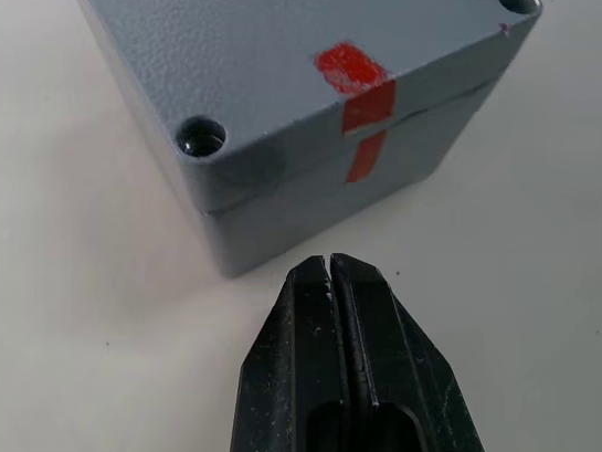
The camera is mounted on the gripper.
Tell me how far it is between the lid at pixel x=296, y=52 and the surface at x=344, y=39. 0.009 m
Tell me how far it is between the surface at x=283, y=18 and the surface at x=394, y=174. 0.049 m
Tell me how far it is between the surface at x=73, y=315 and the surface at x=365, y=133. 0.083 m
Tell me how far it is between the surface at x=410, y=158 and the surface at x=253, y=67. 0.050 m
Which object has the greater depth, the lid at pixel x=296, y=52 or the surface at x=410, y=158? the surface at x=410, y=158
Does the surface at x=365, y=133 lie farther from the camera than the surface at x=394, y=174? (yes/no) no
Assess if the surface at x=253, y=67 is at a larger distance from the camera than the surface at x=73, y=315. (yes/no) no
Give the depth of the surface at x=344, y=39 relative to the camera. 0.078 m
